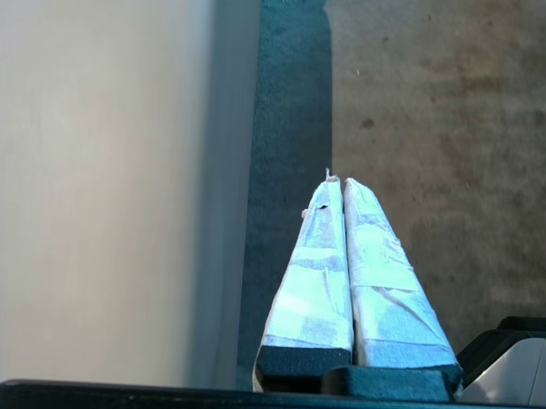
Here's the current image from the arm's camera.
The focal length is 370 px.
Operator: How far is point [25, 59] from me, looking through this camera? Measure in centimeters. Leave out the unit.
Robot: 27.8
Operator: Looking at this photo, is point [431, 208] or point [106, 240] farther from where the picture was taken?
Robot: point [431, 208]
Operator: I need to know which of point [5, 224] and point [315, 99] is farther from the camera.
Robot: point [315, 99]
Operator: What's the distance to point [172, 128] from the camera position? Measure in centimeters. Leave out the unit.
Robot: 27.1
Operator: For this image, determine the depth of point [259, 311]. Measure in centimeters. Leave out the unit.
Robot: 66.0
